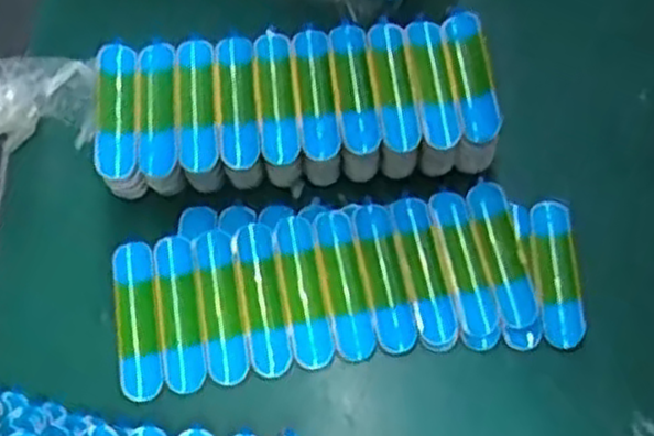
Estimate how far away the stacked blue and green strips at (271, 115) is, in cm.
35.7
